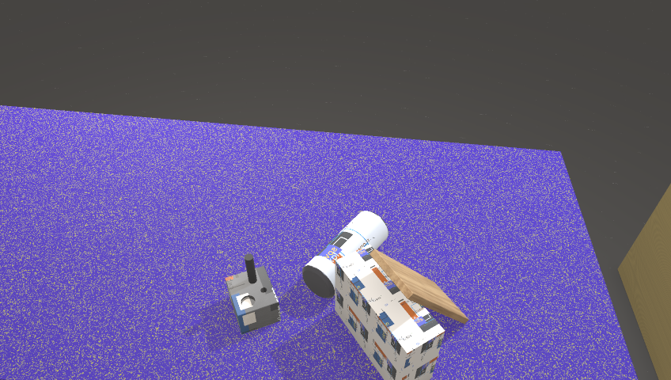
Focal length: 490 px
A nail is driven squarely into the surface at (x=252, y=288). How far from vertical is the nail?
Around 0°.

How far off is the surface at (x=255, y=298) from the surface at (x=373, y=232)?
Around 18.0 cm.

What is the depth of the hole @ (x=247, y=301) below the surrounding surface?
Around 0.7 cm.

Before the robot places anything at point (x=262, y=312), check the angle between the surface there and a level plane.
Around 89°.

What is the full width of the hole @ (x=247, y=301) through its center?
Around 1.7 cm.

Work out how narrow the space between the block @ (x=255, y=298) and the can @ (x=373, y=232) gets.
Around 4.3 cm.

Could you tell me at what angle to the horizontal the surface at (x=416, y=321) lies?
Around 0°.

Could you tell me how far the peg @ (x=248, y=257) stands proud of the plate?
Around 4.5 cm.

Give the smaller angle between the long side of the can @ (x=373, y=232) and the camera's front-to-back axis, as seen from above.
Around 37°.

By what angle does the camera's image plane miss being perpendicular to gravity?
Around 48°.

